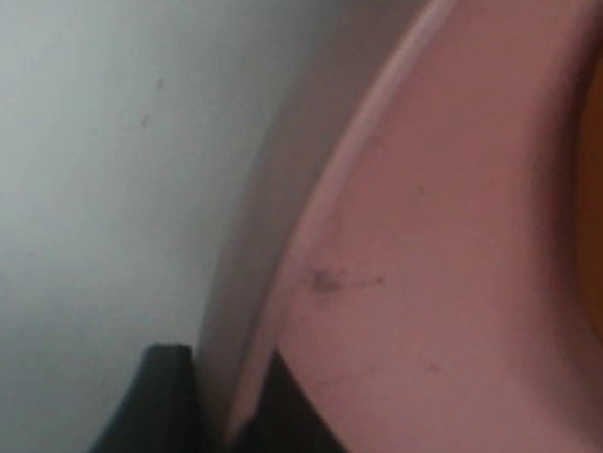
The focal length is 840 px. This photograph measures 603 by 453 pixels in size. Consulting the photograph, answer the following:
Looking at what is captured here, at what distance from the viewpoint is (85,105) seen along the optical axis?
19.3 cm

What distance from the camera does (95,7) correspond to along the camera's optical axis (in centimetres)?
18.8

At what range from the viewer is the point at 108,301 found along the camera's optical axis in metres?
0.211

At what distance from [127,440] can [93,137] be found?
0.394 feet

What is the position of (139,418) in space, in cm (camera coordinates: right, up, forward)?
(-1.8, -2.1, 9.3)

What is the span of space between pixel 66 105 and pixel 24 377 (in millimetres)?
69

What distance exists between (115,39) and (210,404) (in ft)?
0.385

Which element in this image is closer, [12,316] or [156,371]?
[156,371]

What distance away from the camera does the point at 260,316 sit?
0.090 metres

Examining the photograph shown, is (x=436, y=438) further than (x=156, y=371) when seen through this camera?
Yes

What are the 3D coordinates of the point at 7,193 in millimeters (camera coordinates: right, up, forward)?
(-68, 7, 189)

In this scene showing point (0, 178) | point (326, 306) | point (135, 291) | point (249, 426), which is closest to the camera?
point (249, 426)

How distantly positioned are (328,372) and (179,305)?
11.0cm

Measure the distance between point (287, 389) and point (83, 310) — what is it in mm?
118

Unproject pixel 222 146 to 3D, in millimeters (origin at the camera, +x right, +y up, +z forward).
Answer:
(-20, 21, 216)

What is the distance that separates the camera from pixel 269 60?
0.216 metres

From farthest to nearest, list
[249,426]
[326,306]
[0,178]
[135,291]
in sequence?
[135,291] → [0,178] → [326,306] → [249,426]

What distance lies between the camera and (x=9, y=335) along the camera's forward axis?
199 millimetres

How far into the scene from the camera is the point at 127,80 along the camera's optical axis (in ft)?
0.646

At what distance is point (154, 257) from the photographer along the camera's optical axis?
214mm

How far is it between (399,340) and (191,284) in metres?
0.108

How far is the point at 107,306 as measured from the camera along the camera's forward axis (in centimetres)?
21.1

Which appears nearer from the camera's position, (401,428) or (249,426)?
(249,426)
